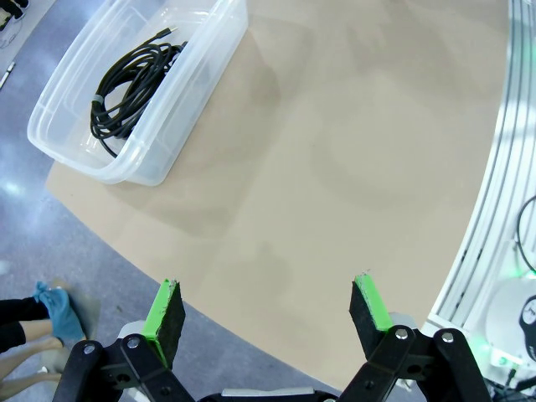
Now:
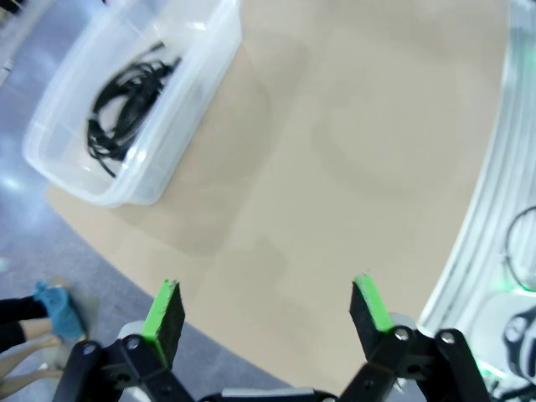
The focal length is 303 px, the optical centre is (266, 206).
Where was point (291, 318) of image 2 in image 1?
[303, 302]
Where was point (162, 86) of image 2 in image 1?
[168, 68]
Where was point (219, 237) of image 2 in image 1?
[226, 218]
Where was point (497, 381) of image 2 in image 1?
[513, 369]
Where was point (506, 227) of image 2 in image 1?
[515, 213]
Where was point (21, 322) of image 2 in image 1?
[20, 323]
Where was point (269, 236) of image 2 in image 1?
[278, 216]
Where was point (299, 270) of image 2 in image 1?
[311, 251]
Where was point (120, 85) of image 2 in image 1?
[125, 68]
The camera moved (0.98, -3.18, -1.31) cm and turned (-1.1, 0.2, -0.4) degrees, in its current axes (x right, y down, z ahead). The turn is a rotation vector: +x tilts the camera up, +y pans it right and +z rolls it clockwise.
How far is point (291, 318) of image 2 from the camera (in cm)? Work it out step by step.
In image 1: (303, 302)
Lens distortion: too large to triangulate
Depth ≈ 34.4 cm
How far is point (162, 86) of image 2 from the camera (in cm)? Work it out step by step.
In image 1: (168, 68)
Lens distortion: too large to triangulate
Depth ≈ 35.3 cm
